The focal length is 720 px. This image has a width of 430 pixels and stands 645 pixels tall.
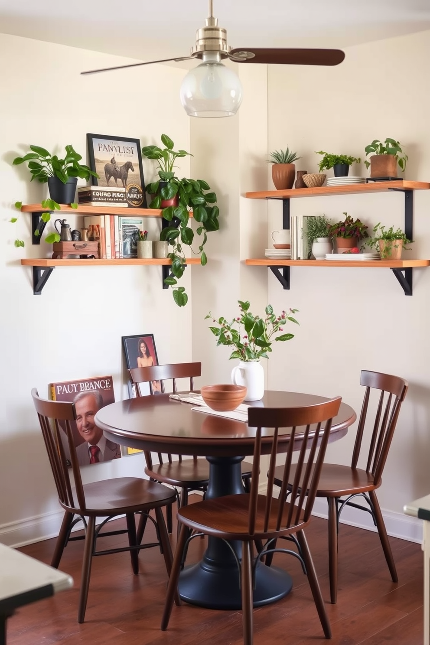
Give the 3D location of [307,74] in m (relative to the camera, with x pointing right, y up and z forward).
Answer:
(0.52, 1.39, 4.02)

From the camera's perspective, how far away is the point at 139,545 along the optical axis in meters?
3.18

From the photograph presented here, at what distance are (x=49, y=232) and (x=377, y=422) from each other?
6.28ft

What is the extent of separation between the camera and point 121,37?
11.8ft

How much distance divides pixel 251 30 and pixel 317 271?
1.33m

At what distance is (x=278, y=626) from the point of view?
285 centimetres

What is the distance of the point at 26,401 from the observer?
3715 mm

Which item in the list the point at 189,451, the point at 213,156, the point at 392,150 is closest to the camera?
the point at 189,451

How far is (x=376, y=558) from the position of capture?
3.50m

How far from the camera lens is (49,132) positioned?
3729 mm

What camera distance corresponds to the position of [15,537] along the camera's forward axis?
367 centimetres

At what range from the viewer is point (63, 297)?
383 centimetres

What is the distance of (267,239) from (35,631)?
8.18ft

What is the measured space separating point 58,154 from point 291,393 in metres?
1.74

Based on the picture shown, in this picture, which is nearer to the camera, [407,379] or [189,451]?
[189,451]

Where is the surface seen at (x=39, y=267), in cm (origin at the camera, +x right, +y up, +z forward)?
(-90, 28, 368)

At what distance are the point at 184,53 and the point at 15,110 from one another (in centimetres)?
98

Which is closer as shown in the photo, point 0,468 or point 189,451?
point 189,451

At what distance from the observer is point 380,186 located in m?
3.53

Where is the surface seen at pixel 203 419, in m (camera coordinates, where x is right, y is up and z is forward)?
(-0.05, -0.41, 3.06)

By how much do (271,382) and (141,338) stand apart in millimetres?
824

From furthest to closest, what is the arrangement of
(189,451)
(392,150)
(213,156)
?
(213,156)
(392,150)
(189,451)

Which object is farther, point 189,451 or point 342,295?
point 342,295
